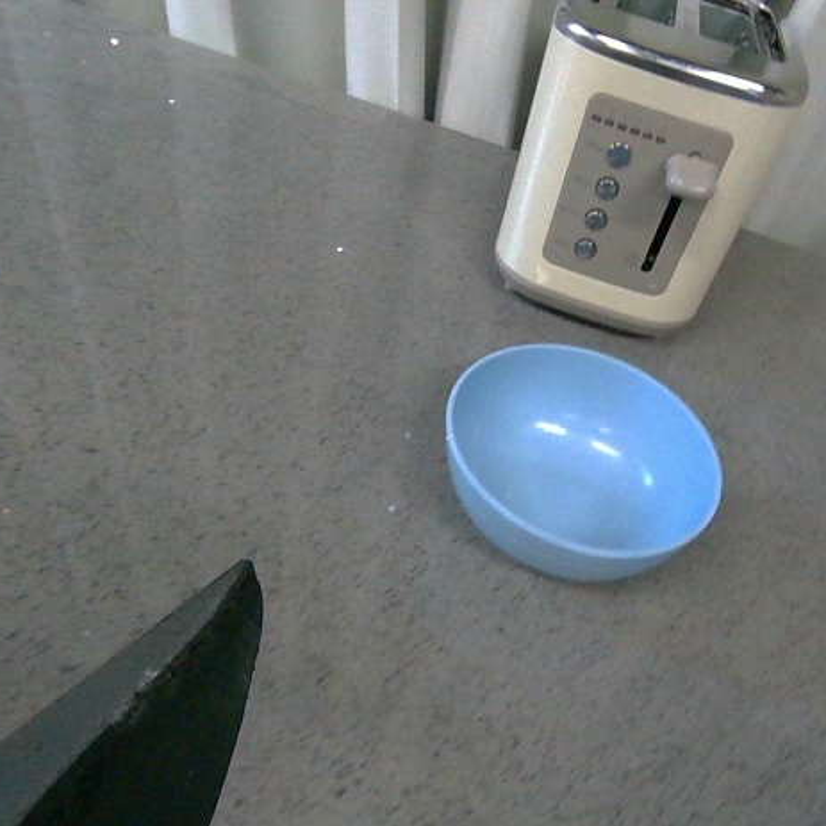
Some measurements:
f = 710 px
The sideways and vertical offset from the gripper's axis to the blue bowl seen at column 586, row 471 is 0.046 m to the right and 0.137 m down.
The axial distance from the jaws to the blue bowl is 0.245 m.
